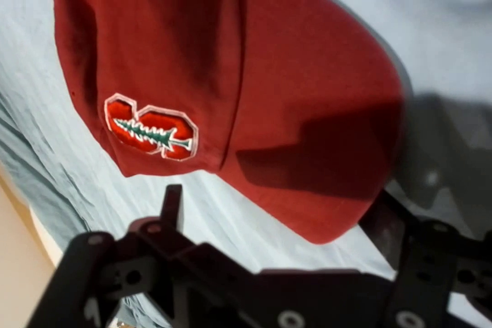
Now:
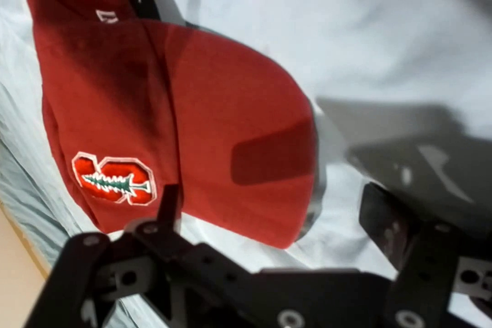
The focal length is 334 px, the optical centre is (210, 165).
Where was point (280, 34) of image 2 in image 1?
out of view
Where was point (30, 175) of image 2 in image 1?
out of view
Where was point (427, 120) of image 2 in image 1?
out of view
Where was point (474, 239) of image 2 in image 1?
on the gripper
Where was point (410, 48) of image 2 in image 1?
out of view
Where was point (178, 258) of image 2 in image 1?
on the gripper
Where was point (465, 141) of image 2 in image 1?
out of view
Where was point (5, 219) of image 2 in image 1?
out of view
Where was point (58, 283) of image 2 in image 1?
on the gripper
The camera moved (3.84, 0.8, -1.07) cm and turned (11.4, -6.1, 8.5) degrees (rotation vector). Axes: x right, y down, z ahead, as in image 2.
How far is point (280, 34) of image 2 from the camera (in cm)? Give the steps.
In image 1: out of view, so can't triangulate
Depth ≈ 14.3 cm
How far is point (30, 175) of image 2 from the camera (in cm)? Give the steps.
In image 1: out of view, so can't triangulate
Depth ≈ 143.7 cm
